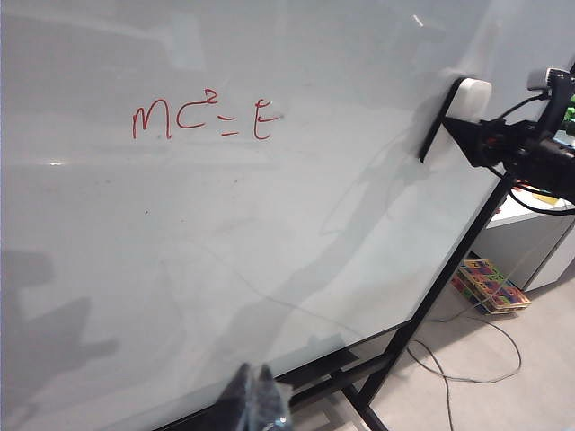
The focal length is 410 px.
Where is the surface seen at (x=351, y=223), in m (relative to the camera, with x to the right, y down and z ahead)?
(0.081, 0.009, 0.584)

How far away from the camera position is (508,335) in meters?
1.876

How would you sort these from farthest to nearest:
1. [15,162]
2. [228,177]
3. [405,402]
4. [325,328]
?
[405,402] → [325,328] → [228,177] → [15,162]

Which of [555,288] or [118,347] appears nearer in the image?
[118,347]

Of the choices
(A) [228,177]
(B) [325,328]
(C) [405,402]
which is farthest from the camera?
(C) [405,402]

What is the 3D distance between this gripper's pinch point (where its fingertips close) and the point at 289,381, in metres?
0.740

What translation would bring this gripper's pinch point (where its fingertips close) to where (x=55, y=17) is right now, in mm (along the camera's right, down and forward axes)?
(-143, -165, 164)

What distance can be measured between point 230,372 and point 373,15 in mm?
524

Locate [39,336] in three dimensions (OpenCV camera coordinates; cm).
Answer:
(-24.3, 11.4, 38.8)

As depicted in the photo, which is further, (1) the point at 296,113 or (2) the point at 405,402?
(2) the point at 405,402

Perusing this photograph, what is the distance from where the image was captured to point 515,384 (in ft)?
5.331

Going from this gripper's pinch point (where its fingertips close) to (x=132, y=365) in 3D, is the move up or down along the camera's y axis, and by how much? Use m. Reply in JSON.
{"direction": "down", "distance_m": 0.139}

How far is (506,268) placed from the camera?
80.53 inches

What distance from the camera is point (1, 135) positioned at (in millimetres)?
280

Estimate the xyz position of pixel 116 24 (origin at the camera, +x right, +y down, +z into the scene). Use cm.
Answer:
(-12.2, -13.2, 28.1)

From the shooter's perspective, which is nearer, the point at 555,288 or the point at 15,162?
the point at 15,162

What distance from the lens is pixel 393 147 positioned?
0.539 m

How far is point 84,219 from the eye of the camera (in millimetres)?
350

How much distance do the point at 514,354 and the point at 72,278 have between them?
74.54 inches

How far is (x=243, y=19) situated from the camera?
0.328m

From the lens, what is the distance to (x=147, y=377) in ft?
1.706

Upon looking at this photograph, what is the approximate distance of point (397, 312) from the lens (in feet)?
2.859

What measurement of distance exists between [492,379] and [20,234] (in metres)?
1.742

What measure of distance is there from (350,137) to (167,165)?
22.0 cm

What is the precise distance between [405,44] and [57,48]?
335mm

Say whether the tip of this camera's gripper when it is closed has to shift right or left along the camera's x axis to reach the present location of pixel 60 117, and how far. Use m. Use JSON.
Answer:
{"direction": "left", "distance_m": 0.159}

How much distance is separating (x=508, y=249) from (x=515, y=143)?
68.69 inches
